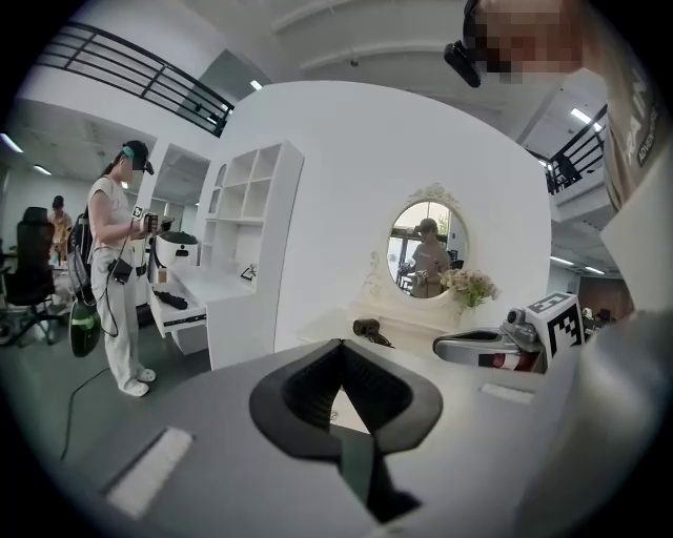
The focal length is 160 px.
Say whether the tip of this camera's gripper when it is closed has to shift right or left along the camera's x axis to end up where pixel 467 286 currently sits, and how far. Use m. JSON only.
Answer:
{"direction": "right", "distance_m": 0.585}

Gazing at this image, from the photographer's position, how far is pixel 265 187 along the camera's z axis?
104.1cm

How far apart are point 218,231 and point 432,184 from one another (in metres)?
1.658

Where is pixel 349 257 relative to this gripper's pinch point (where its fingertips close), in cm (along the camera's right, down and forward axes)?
(6.4, -10.4, 87.0)

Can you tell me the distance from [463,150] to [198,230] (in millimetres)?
2852

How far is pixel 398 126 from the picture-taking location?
0.857m

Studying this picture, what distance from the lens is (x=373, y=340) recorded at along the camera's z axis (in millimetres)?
618

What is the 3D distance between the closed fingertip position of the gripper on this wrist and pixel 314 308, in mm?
1012

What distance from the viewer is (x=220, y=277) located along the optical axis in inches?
44.37

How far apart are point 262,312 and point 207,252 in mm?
845

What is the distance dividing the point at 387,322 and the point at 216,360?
1035mm

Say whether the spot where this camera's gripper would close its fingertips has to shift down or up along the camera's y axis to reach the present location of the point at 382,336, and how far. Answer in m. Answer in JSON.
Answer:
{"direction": "down", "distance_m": 0.238}

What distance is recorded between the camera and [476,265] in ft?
2.270

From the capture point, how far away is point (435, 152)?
0.773 metres

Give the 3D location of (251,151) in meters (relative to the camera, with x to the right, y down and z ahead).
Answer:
(-0.709, -0.943, 1.046)

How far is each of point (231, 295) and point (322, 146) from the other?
1255mm

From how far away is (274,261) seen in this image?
1098mm

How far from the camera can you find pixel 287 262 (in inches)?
46.03

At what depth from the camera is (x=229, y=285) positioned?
3.326 ft

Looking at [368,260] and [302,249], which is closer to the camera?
[368,260]

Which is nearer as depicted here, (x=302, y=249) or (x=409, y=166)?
(x=409, y=166)

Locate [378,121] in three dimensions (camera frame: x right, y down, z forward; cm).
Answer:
(29.3, -106.6, 90.8)

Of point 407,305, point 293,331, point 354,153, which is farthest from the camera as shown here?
point 293,331

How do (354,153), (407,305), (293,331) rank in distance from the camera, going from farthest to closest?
(293,331), (354,153), (407,305)

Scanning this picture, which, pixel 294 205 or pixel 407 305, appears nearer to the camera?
pixel 407 305

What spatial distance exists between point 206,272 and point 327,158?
1.405 meters

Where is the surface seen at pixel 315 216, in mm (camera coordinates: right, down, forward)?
(-155, -345, 1080)
